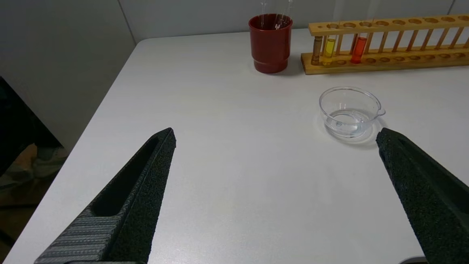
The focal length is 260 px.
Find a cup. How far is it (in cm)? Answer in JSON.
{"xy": [270, 39], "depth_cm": 46.8}
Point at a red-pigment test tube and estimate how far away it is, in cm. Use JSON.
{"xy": [362, 39], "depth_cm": 47.9}
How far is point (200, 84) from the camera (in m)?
0.499
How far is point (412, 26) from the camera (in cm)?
44.5
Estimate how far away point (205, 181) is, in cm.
34.6
